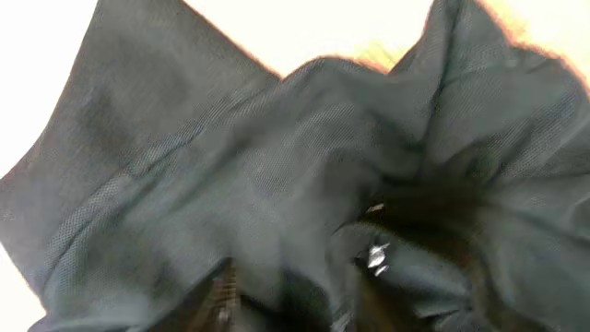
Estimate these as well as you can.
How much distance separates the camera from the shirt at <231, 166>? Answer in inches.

Roughly 5.0 inches from the viewpoint.

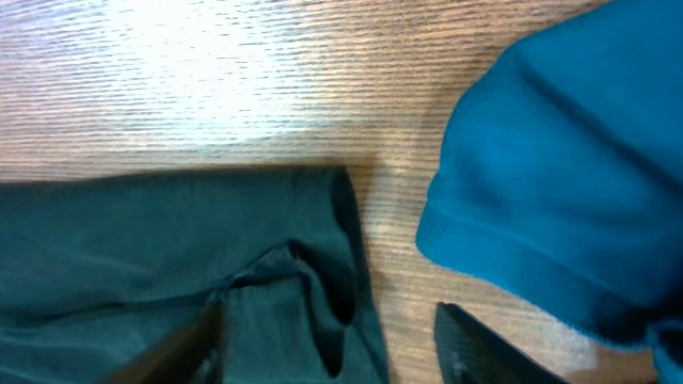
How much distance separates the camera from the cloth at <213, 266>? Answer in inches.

Roughly 6.6 inches from the viewpoint.

